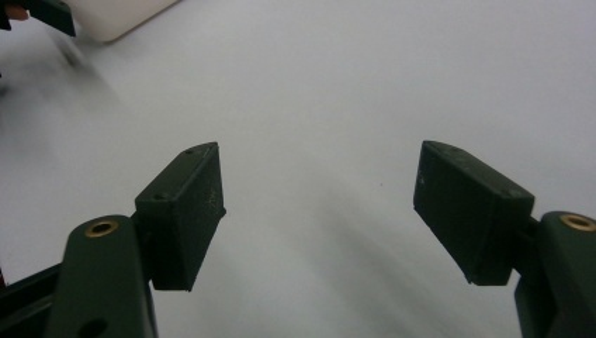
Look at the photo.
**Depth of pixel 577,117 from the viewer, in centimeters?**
16.2

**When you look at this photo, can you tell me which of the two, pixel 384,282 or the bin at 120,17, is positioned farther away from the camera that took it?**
bin at 120,17

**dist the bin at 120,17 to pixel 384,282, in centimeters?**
34.5

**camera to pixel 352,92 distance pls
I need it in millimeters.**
204

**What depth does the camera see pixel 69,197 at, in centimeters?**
20.8

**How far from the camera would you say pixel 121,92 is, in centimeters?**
26.8

